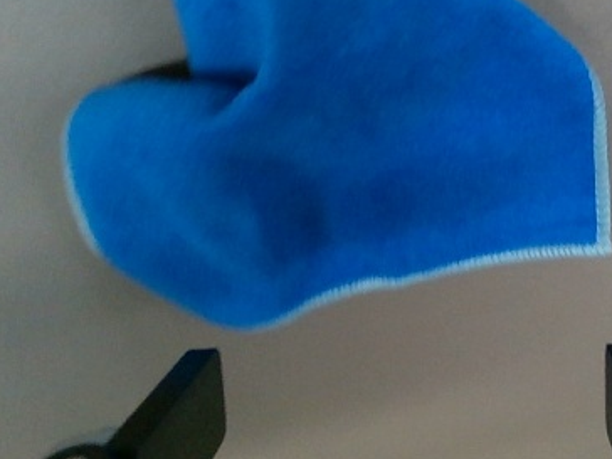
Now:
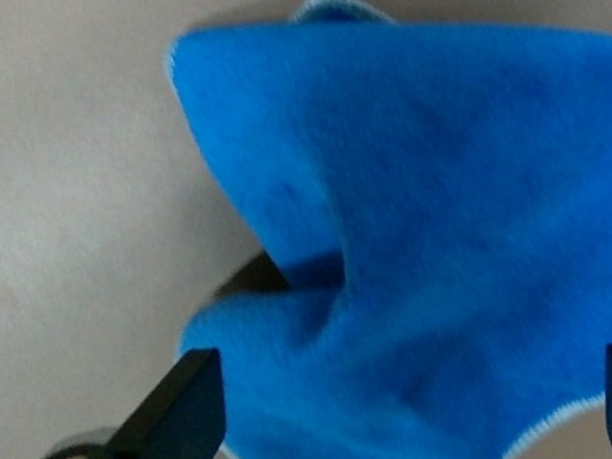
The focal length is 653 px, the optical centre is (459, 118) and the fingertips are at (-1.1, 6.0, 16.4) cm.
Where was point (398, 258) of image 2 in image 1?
[301, 79]
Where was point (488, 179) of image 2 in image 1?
[385, 57]
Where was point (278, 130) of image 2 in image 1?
out of view
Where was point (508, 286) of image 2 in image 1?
[365, 157]
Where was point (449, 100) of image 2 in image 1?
out of view
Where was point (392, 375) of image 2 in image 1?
[253, 182]
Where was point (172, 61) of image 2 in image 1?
out of view
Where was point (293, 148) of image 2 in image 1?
out of view
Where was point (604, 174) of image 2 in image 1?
[469, 100]
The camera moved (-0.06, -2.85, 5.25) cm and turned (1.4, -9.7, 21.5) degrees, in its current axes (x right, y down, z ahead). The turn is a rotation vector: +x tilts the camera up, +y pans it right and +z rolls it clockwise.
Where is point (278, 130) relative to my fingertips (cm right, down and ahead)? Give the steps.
In image 1: out of view, so can't triangulate
Depth ≈ 18.3 cm
Right of the camera = (x - centre x) * depth / focal length = (278 - 459) * 18.3 / 653 = -5.1 cm
Down from the camera = (y - centre y) * depth / focal length = (130 - 118) * 18.3 / 653 = 0.3 cm
Offset = (right, down, depth) - fingertips = (-5.1, 0.3, 18.3) - (-1.1, 6.0, 16.4) = (-4.0, -5.7, 1.9) cm
Would closing now pinch that exact spot? no
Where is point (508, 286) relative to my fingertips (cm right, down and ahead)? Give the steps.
In image 1: (365, 157)
Lens distortion: small
Without the rotation = (365, 157) rotated by (-1.4, 9.7, -21.5) degrees = (497, 183)
Parallax in y = 183 - 286 = -103 px
Pixels from centre = 183 - 118 = 65 px
Depth = (focal length * move down - pixels from centre * move ahead) / parallax = (653 * (-2.85) - 65 * 5.25) / (-103) = (-1861.05 - 341.25) / (-103) = -2202.3 / (-103) = 21.4 cm
Right of the camera = (x - centre x) * depth / focal length = (508 - 459) * 21.4 / 653 = 1.6 cm
Down from the camera = (y - centre y) * depth / focal length = (286 - 118) * 21.4 / 653 = 5.5 cm
Offset = (right, down, depth) - fingertips = (1.6, 5.5, 21.4) - (-1.1, 6.0, 16.4) = (2.7, -0.5, 5.0) cm
Would closing now pinch that exact spot? no
